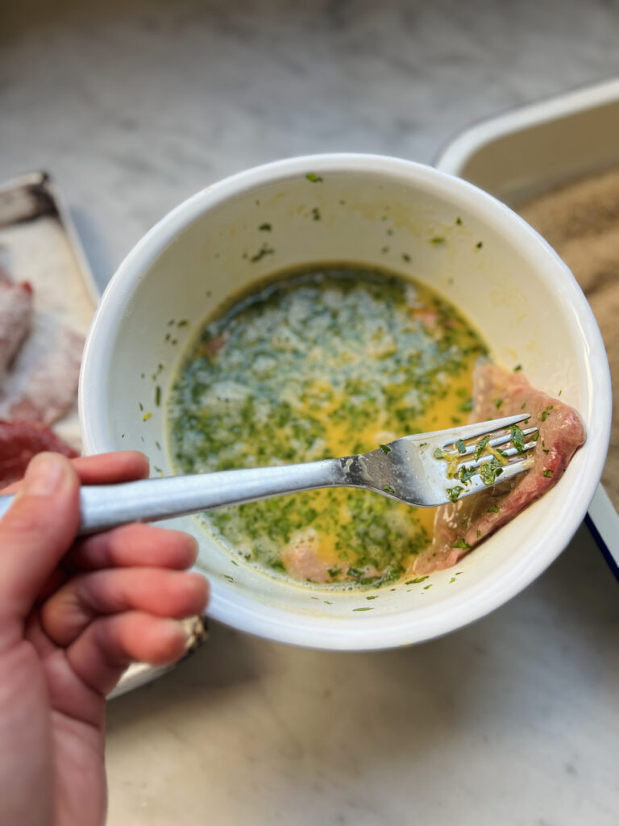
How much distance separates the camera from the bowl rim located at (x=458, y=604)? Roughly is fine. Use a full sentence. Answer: Judging by eye, the bowl rim located at (x=458, y=604) is 354 mm from the camera.
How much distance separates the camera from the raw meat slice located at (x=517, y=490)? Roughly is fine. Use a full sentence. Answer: Judging by eye, the raw meat slice located at (x=517, y=490) is 376 mm from the camera.
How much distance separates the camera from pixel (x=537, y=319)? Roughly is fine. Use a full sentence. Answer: Judging by eye, pixel (x=537, y=319) is 404 mm from the camera.
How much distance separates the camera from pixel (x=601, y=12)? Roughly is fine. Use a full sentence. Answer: Judging by eye, pixel (x=601, y=12) is 556 mm from the camera.
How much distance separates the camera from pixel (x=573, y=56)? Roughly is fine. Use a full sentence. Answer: Judging by eye, pixel (x=573, y=56) is 551 mm from the camera.
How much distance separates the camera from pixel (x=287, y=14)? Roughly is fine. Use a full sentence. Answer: Judging by eye, pixel (x=287, y=14) is 563 mm from the camera.
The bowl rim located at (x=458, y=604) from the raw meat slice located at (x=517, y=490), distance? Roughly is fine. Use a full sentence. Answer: The vector from the bowl rim located at (x=458, y=604) to the raw meat slice located at (x=517, y=490) has a length of 46 mm.
